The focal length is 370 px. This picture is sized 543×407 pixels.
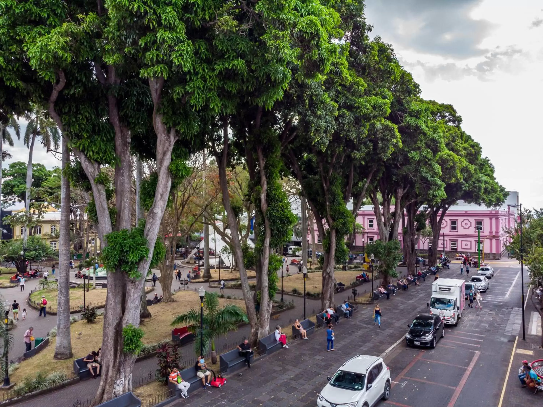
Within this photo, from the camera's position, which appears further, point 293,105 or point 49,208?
point 49,208

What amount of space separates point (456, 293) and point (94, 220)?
1941 centimetres

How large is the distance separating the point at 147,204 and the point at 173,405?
6.66 metres

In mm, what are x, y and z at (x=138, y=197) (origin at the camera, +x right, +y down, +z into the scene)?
(-7217, -349, 20141)

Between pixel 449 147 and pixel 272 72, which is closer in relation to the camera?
pixel 272 72

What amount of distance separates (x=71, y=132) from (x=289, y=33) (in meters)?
7.66

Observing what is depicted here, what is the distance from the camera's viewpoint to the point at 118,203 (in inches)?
510

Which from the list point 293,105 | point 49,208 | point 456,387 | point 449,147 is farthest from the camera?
point 49,208

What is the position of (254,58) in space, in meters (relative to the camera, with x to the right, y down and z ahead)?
(-0.54, -4.72, 12.06)

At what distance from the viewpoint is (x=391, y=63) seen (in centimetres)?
2112

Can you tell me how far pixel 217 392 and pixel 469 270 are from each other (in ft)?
120

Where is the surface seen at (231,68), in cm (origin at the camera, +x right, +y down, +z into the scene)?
(-127, -430, 1182)

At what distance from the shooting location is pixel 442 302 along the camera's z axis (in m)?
21.3

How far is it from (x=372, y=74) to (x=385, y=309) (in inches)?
594

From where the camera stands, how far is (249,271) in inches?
1716

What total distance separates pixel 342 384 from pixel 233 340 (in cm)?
843

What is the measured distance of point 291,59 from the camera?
38.7ft

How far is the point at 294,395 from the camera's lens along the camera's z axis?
12.7 metres

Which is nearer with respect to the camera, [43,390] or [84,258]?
[43,390]

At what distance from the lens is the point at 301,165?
2328 centimetres

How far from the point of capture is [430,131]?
2517 cm

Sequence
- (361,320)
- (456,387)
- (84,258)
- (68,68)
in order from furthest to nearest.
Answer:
(84,258) → (361,320) → (456,387) → (68,68)

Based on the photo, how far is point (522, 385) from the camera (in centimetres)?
1333
